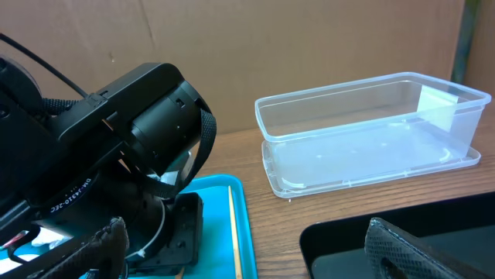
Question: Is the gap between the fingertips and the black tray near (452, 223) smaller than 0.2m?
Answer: No.

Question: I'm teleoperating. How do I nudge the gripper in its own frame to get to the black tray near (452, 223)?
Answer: 0.229m to the right, 0.129m down, 0.141m forward.

